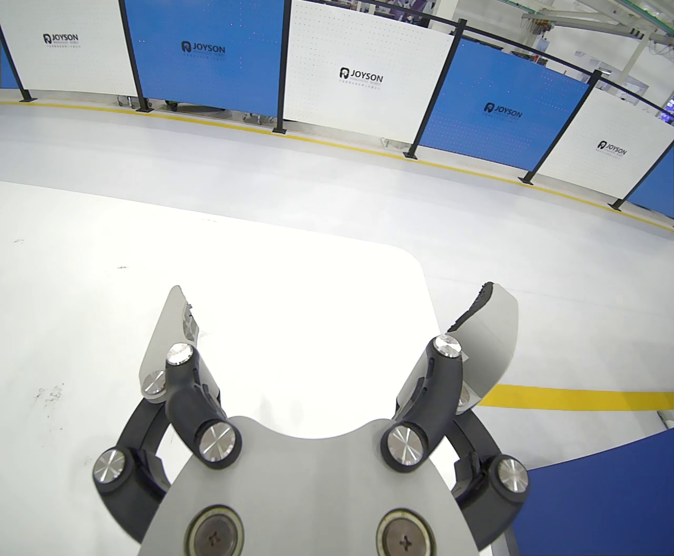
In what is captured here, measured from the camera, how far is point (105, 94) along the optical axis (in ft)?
7.64

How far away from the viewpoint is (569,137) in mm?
2415

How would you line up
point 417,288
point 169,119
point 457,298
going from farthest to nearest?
point 169,119 > point 457,298 > point 417,288

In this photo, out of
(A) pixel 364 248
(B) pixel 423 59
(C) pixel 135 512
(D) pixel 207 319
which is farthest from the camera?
(B) pixel 423 59

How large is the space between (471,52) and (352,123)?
3.873 ft

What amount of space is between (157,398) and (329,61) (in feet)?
8.99

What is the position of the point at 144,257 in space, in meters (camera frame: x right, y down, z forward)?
(-0.244, -0.021, 0.351)

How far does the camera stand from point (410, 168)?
243.5 cm

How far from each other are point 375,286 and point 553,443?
1329 millimetres

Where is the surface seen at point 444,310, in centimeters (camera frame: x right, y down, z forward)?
(66.0, 20.3, 130.4)

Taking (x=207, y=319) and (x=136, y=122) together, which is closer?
(x=207, y=319)

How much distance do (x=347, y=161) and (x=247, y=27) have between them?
1.34m

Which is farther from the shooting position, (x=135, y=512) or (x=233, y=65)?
(x=233, y=65)

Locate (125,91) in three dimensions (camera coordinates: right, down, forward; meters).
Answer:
(-1.837, -1.743, 2.279)

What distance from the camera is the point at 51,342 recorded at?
0.838ft

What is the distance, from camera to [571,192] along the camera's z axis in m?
2.87

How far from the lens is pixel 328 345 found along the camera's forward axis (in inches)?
11.78

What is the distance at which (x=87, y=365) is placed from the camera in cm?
24.7

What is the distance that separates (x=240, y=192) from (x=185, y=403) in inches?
70.51

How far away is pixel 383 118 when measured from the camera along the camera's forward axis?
7.828 feet

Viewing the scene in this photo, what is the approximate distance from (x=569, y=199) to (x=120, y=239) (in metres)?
4.16

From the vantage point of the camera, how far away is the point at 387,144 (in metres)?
2.59

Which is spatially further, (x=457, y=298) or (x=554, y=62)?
(x=554, y=62)
